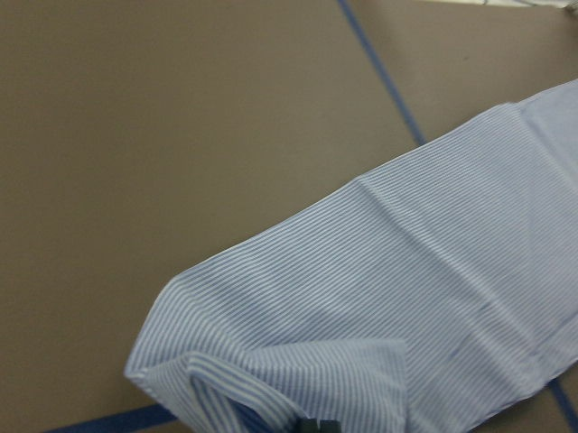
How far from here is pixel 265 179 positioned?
0.28 metres

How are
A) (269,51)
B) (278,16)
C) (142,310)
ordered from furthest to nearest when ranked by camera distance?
1. (278,16)
2. (269,51)
3. (142,310)

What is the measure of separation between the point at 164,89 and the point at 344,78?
0.15 m

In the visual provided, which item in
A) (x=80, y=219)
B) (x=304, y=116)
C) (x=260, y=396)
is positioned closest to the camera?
(x=260, y=396)

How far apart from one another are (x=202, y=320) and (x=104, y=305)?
51mm

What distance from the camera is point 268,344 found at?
0.21m

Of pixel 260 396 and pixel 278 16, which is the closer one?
pixel 260 396

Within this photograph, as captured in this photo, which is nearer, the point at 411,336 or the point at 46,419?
the point at 46,419

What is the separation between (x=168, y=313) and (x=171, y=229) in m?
0.05

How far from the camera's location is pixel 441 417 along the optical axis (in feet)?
0.70

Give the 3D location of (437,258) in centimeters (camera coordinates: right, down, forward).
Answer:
(9.4, 2.5, 26.8)

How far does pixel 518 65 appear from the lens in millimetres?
424

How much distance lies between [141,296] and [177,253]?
0.101 feet

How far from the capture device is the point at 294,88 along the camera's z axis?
1.106 feet

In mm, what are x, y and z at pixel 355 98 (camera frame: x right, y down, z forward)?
(54, -99, 345)

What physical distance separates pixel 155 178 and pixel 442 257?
189mm

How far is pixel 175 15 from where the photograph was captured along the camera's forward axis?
0.36 metres

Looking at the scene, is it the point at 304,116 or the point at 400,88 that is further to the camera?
the point at 400,88

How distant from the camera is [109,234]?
0.24 meters

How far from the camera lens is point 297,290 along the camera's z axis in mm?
235

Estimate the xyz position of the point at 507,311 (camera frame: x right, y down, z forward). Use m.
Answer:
(0.133, 0.057, 0.256)

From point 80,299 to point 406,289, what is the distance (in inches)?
7.09

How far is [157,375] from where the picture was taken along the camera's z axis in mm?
183
